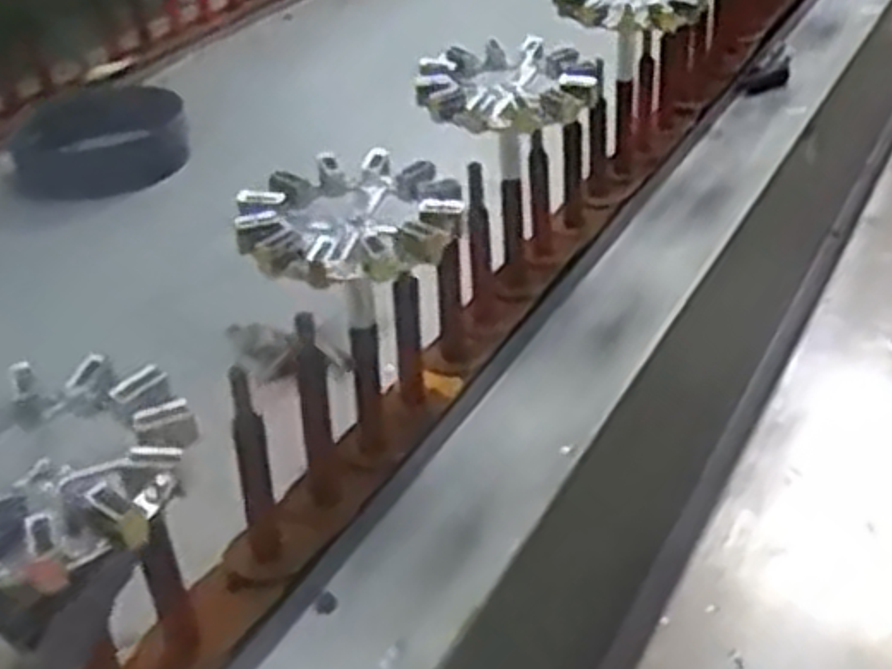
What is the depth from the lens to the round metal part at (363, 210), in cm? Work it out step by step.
Opposite edges: (233, 231), (465, 208)
True span parallel to the image plane ≈ 13.8 cm
Apparent span = √((465 − 233)² + (231 − 208)²) = 233 px
Focal length ≈ 1200 px
Distance from the camera = focal length × true span / apparent span = 1200 × 13.8 / 233 = 71.1 cm
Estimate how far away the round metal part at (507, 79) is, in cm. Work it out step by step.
Opposite edges: (415, 98), (600, 81)
True span parallel to the image plane ≈ 13.7 cm
Apparent span = √((600 − 415)² + (98 − 81)²) = 186 px
Distance from the camera = focal length × true span / apparent span = 1200 × 13.7 / 186 = 88.4 cm
